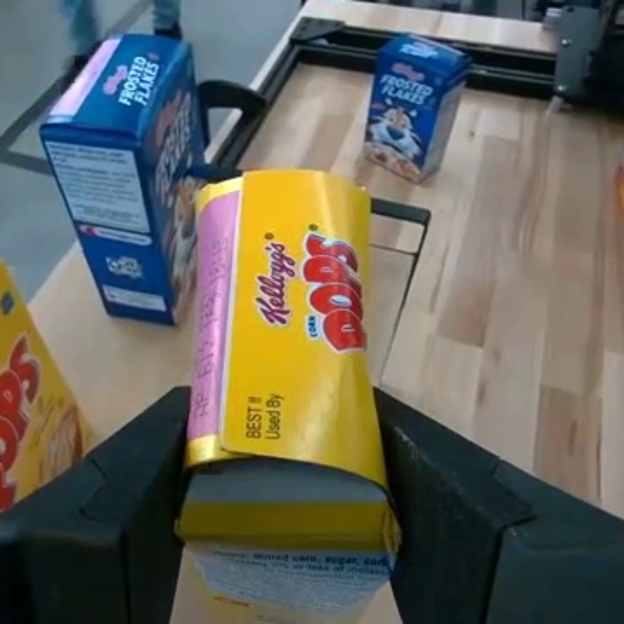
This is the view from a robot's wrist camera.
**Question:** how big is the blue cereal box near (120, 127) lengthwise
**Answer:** 13.5 centimetres

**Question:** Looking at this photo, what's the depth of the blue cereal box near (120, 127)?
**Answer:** 21.1 centimetres

